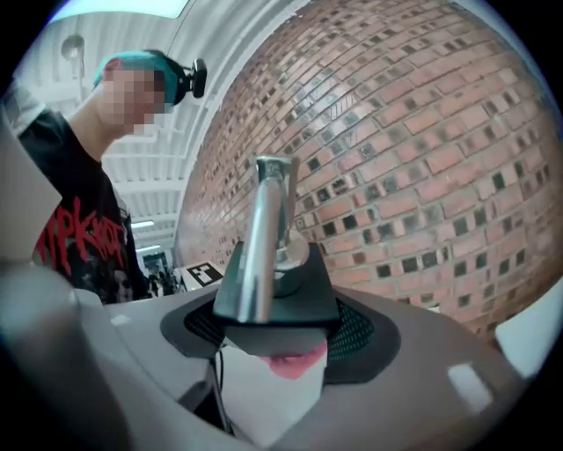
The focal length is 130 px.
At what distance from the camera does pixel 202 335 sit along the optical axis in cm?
6.3

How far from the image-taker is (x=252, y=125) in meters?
0.652

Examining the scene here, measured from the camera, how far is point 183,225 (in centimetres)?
246.8

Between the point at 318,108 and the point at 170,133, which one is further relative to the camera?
the point at 170,133

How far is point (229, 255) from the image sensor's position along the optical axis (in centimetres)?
103.6

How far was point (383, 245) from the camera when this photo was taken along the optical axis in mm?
341

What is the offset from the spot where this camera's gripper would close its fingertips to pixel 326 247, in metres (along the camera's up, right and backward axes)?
(-0.045, 0.182, -0.367)

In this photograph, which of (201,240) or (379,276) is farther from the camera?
(201,240)

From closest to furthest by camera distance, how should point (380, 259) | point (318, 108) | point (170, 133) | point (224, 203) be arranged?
point (380, 259), point (318, 108), point (224, 203), point (170, 133)

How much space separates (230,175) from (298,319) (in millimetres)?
939

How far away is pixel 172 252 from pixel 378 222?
6.366m

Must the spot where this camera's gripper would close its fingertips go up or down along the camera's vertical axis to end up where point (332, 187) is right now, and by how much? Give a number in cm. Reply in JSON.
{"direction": "up", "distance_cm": 17.0}

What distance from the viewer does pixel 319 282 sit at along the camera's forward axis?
0.088 metres

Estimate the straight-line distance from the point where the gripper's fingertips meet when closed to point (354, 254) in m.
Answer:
0.401

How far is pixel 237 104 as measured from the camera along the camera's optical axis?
73.2cm

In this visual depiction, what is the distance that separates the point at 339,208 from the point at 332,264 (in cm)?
21.1

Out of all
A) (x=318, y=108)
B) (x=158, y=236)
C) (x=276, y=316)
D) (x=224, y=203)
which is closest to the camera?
(x=276, y=316)

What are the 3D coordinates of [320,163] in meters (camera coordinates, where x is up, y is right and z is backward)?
(0.208, 0.147, -0.443)

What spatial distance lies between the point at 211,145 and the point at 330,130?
1117 millimetres

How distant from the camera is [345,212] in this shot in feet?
1.353

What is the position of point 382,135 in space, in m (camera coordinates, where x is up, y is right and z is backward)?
(0.254, 0.302, -0.293)

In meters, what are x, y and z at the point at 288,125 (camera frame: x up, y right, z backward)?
(0.416, 0.040, -0.503)

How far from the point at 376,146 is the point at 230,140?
0.884 meters

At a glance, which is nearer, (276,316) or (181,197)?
(276,316)

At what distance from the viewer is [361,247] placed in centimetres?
38.7

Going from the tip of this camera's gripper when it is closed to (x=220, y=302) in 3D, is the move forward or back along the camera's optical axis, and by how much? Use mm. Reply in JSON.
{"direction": "back", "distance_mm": 33}

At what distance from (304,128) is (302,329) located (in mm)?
591
